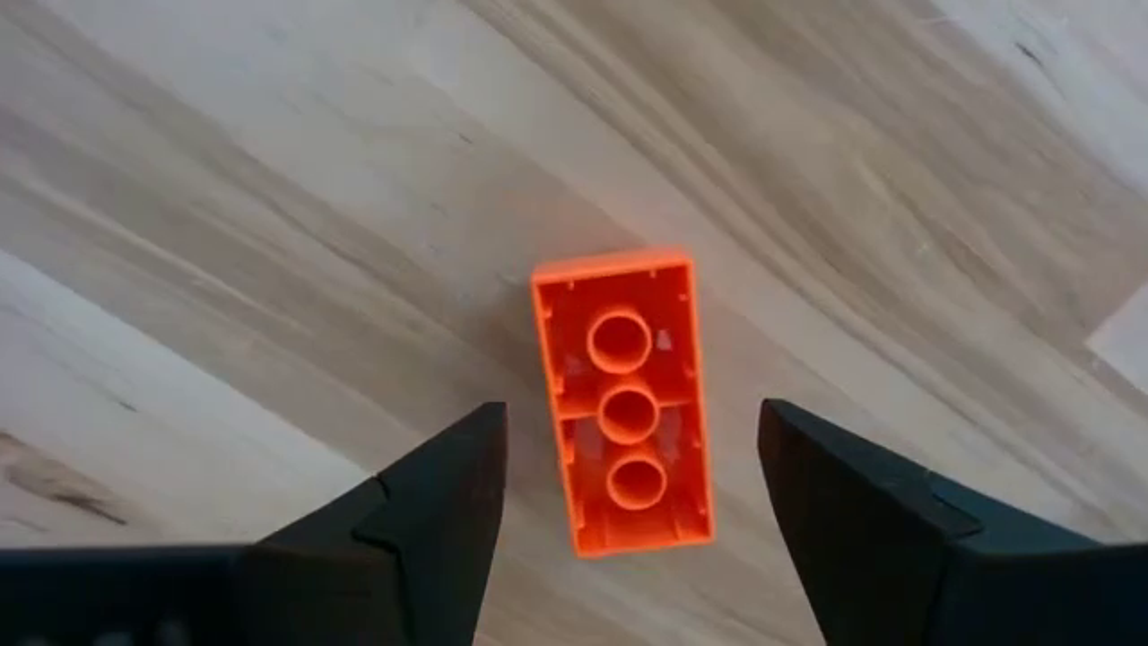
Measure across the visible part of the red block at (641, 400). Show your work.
True size ≈ 3.1 cm
Edge pixels: (551, 412), (700, 393)
Size in pixels = √((700 - 551)² + (412 - 393)²) = 150 px
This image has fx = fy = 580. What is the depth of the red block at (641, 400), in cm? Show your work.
Depth = focal length · true size / size in pixels = 580 · 3.1 / 150 = 12.0 cm
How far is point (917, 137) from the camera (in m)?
0.133
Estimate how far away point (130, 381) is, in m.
0.145
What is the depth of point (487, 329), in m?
0.143
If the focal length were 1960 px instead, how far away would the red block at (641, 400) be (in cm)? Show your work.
Depth = focal length · true size / size in pixels = 1960 · 3.1 / 150 = 40.5 cm
